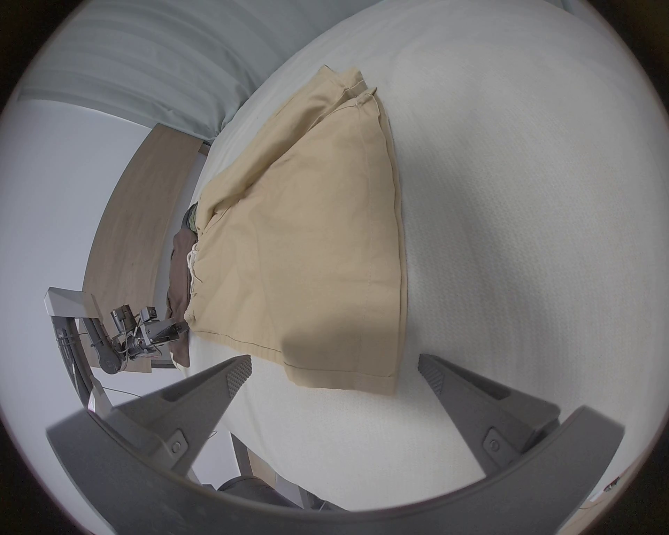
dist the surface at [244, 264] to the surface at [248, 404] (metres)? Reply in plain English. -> Going straight from the surface at [244, 264] to the surface at [248, 404] covers 0.179 meters.
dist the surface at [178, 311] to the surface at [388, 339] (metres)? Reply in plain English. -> Going straight from the surface at [178, 311] to the surface at [388, 339] covers 0.584 meters.
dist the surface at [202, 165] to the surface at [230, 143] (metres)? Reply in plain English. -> Going straight from the surface at [202, 165] to the surface at [230, 143] covers 0.711 meters.
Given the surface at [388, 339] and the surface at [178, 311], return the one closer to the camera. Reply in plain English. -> Measured from the camera, the closer of the surface at [388, 339] and the surface at [178, 311] is the surface at [388, 339].
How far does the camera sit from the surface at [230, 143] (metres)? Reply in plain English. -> The surface at [230, 143] has a depth from the camera of 0.545 meters.
